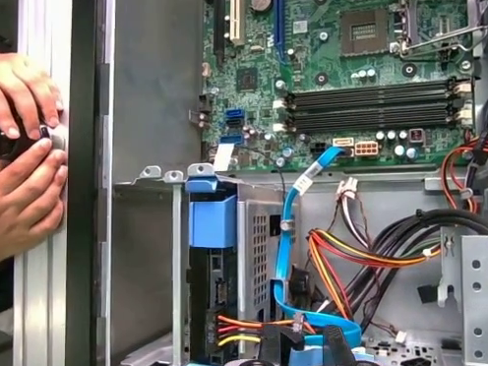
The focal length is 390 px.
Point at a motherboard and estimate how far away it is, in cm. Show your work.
Pixel: (335, 47)
Edges: (204, 60), (472, 60)
Size in pixels = 472 - 204 = 268 px
True size ≈ 24.6 cm
Depth = focal length · true size / size in pixels = 390 · 24.6 / 268 = 35.8 cm
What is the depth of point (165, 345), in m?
0.274
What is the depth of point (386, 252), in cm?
29.2
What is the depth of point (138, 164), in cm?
29.9
